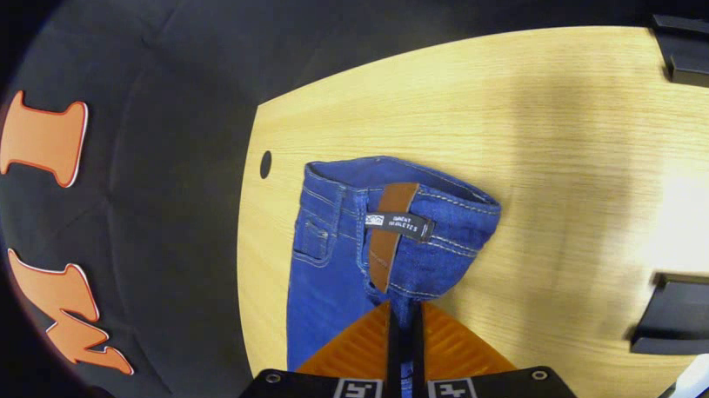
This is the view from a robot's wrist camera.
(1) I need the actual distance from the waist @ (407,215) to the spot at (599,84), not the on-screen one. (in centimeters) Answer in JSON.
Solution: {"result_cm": 16.1}
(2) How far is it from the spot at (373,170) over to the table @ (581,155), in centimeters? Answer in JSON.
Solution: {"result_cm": 17.3}
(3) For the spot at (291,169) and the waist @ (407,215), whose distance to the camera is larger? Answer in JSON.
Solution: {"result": "spot at (291,169)"}
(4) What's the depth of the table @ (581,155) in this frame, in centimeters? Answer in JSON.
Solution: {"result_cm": 12.7}
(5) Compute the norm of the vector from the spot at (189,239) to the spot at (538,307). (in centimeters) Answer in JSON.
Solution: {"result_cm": 59.4}
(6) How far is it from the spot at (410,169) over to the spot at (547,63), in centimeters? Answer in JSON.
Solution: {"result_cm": 14.5}
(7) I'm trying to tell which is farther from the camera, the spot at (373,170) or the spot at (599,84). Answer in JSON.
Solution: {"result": "spot at (373,170)"}
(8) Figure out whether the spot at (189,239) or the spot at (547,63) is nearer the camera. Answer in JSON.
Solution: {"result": "spot at (547,63)"}
